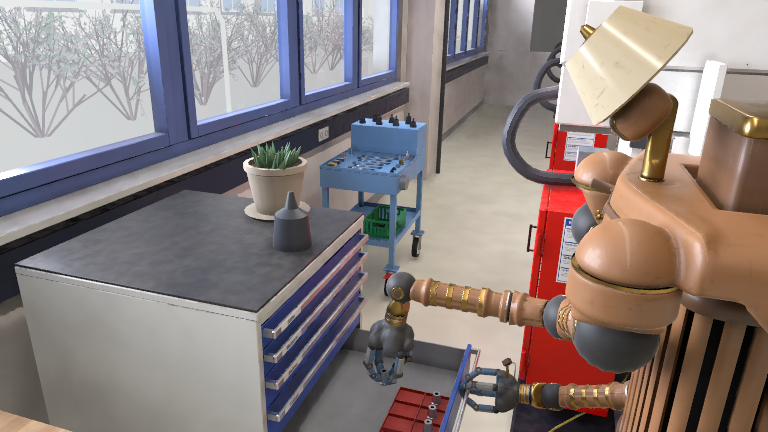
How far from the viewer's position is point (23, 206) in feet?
5.947

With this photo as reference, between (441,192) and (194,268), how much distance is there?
435.1cm

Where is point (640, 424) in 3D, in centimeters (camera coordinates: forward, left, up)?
(106.2, -49.3, -40.1)

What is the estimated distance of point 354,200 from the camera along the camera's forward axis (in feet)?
15.639

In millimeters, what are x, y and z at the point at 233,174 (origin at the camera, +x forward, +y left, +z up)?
(2800, 763, 210)

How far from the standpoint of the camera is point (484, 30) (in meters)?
10.946

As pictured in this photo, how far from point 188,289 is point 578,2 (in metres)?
1.830

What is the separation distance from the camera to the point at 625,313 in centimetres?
75.6

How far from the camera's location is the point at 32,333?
5.208 ft

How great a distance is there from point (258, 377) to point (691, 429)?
94.1 centimetres

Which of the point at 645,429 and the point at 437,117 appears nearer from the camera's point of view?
the point at 645,429

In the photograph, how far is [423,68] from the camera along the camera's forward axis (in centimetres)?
573.0

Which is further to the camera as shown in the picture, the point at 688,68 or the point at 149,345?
the point at 688,68

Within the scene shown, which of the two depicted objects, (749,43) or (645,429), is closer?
(645,429)

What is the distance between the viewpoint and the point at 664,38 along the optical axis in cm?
85.8

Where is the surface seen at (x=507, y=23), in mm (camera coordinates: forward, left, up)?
(11105, -2482, 3868)

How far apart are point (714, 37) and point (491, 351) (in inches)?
70.89

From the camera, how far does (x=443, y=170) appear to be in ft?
21.426

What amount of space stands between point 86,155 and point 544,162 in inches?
232.36

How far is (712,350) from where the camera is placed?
89.8cm

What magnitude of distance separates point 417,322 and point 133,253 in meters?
1.968

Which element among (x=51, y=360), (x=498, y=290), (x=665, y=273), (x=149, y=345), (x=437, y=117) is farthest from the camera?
(x=437, y=117)

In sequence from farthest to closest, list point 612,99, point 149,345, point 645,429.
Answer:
point 149,345 > point 645,429 > point 612,99
